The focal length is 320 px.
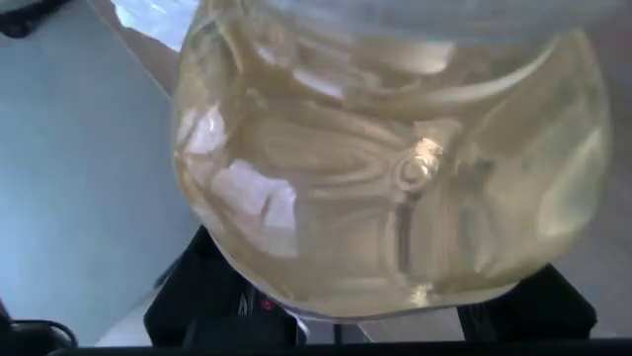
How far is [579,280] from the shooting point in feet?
0.898

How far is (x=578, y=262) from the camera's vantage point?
279 millimetres

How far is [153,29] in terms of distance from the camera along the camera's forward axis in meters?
0.403

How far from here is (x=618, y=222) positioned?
0.285 metres

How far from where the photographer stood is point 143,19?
388 mm

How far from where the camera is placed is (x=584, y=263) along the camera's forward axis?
0.278 meters

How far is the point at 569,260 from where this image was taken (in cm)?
28.2
